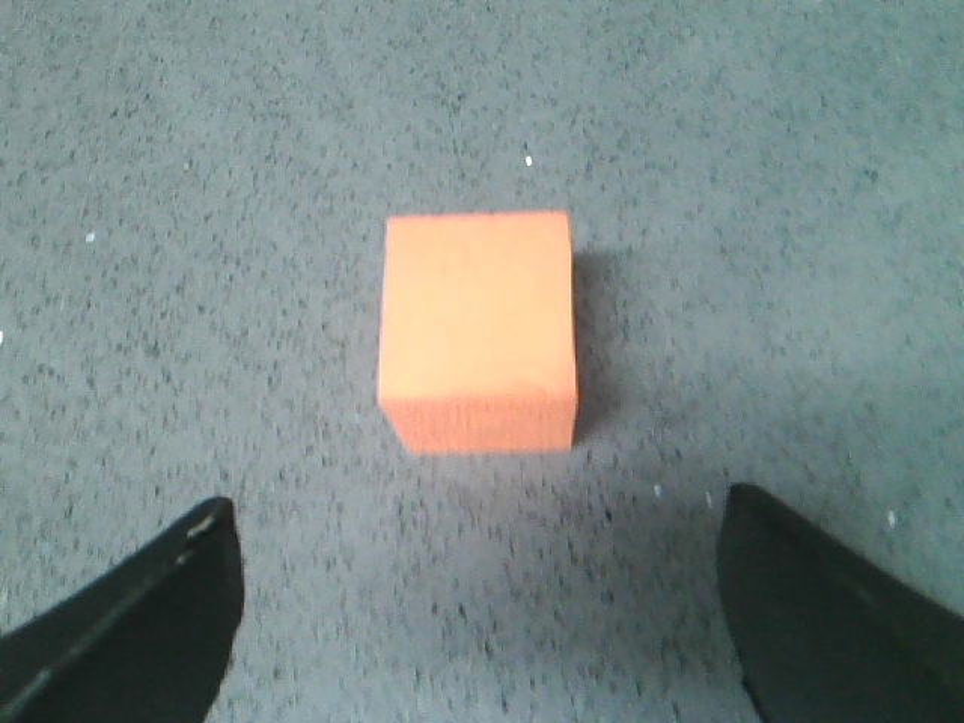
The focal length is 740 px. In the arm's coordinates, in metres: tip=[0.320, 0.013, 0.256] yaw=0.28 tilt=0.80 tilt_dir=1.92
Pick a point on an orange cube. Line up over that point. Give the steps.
Orange cube: at (476, 354)
Spot straight below the gripper: (529, 625)
Gap right in the picture ~ -0.011 m
Gap up in the picture ~ 0.072 m
Picture right, in the arm's axes = (cos(yaw), sin(yaw)) = (cos(0.28), sin(0.28)) = (0.961, 0.276)
Picture up, in the arm's axes = (-sin(yaw), cos(yaw)) = (-0.276, 0.961)
Move = gap right * picture right + gap up * picture up = -0.011 * (0.961, 0.276) + 0.072 * (-0.276, 0.961) = (-0.030, 0.066) m
Goal = tip + move = (0.320, 0.013) + (-0.030, 0.066) = (0.290, 0.079) m
Distance to move = sqrt((-0.030)**2 + 0.066**2) = 0.072 m
Lined up to begin with (within 0.02 m)? 0.072 >= 0.02, so no
